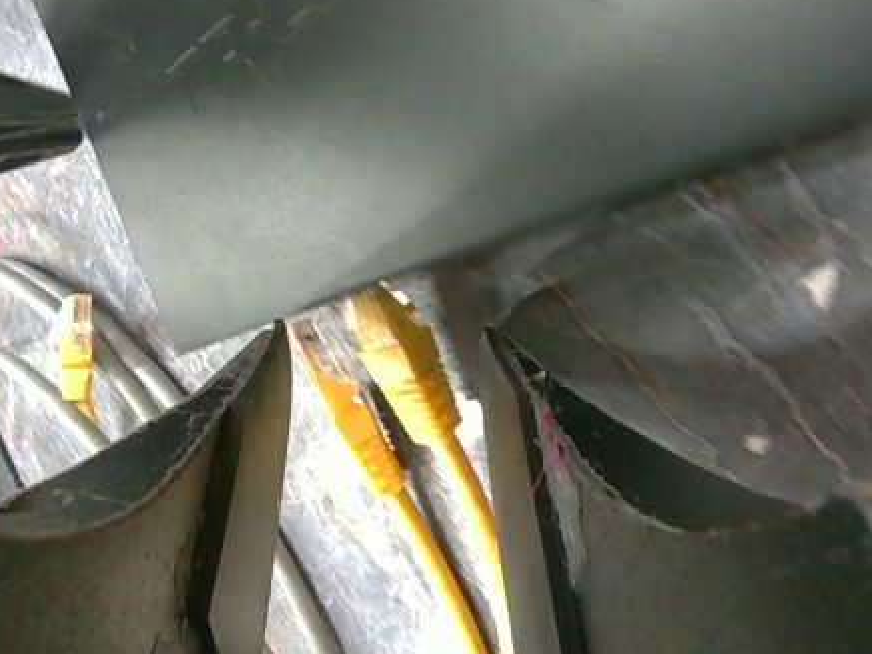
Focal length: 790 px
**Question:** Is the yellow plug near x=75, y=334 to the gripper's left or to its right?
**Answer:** Left.

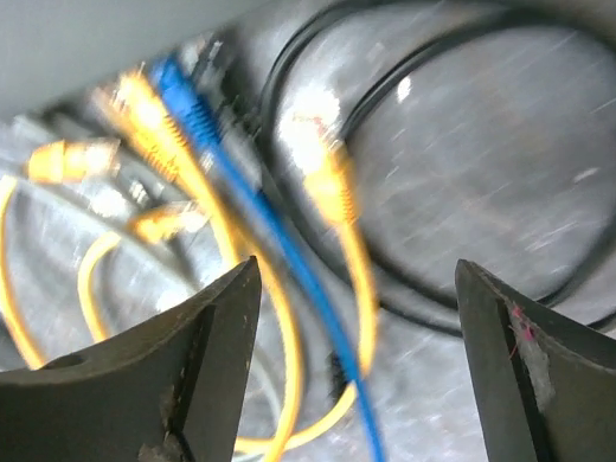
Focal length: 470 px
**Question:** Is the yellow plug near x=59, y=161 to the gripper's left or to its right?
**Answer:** Left.

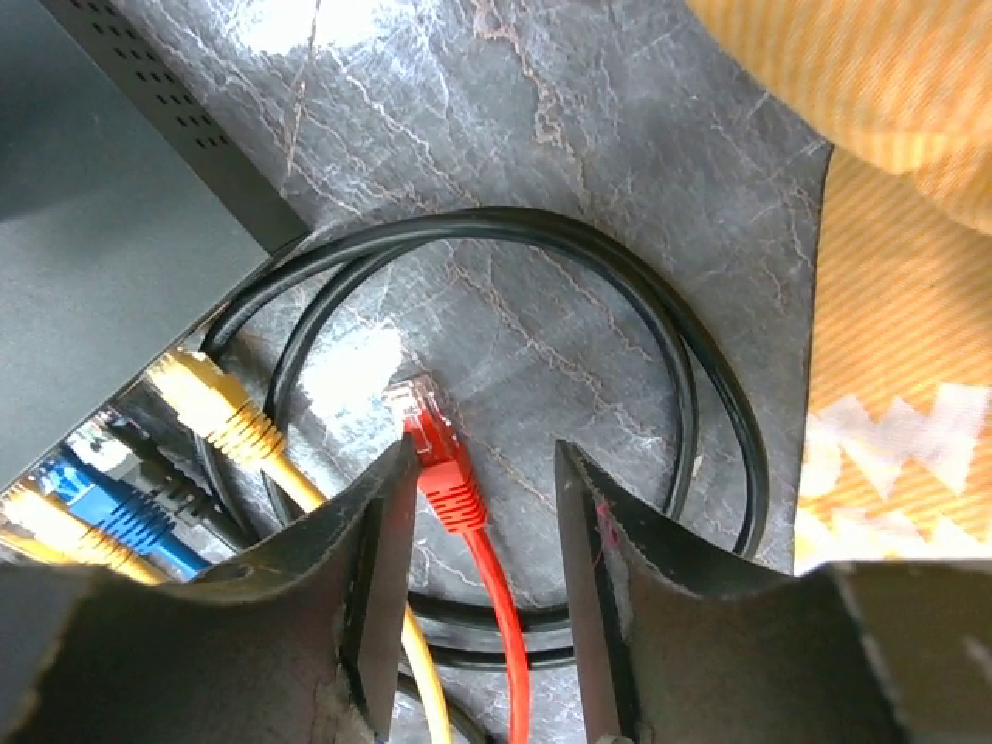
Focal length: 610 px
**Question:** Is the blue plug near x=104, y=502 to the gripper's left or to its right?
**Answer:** Left.

